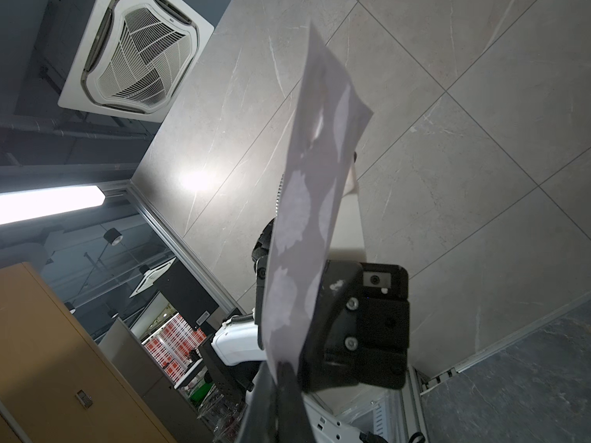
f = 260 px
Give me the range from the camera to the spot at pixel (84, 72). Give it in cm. 147.3 centimeters
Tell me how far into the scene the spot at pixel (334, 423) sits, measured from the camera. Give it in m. 0.424 meters
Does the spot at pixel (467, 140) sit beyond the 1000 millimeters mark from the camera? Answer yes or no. No
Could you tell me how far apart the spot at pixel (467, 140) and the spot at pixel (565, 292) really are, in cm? 35.2 centimeters
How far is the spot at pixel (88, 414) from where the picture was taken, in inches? 64.1 inches
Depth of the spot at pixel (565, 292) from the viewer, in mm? 564 millimeters
